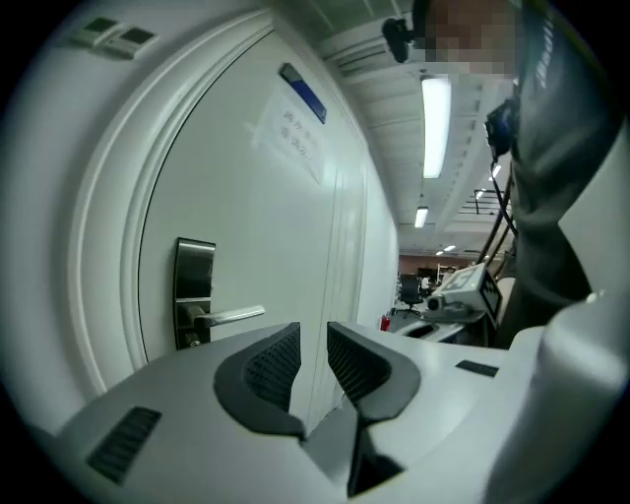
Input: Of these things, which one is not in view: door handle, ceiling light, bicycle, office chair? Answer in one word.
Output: Bicycle
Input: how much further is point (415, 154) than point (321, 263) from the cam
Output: around 88.5 centimeters
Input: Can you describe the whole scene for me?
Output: I'm close to a closed white door with a lever handle, with my gripper fingers held out in front. A person in dark clothing stands on the right, and behind them an indoor workspace with an office chair stretches back under bright ceiling lights.
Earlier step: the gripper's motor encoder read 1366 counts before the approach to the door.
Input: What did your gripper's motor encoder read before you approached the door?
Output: It read 1366 counts.
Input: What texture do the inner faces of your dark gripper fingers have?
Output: They are covered in fine parallel ridges.
